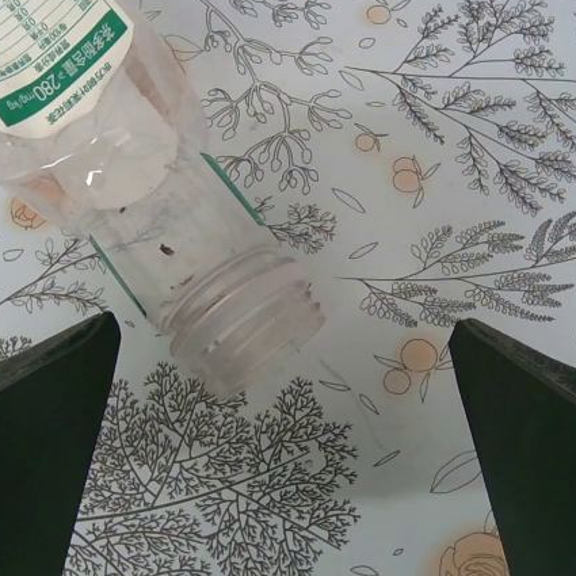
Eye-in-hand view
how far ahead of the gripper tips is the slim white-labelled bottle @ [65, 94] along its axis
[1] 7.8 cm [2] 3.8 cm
2

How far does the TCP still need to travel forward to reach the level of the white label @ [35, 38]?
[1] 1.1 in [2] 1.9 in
2

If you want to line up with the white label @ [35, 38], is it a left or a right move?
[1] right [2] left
2

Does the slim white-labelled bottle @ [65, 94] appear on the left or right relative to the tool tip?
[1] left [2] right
1

